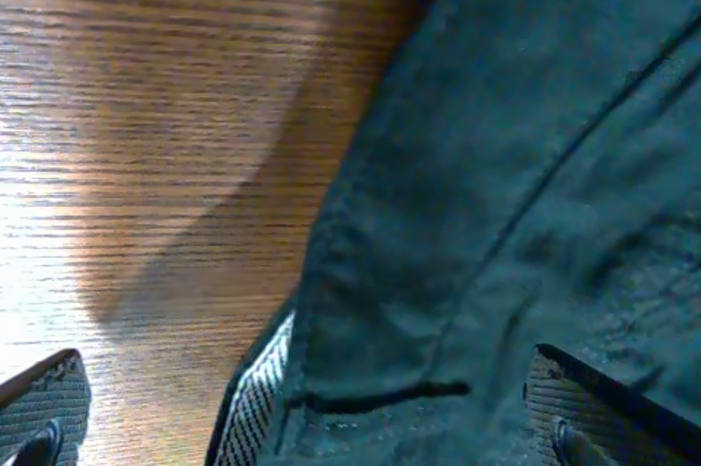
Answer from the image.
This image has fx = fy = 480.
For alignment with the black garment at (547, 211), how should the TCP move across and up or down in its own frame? right by 55 mm; up by 23 mm
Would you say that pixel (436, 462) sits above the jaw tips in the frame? no
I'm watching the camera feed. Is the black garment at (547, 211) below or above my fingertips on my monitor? above
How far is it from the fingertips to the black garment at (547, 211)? roughly 66 mm
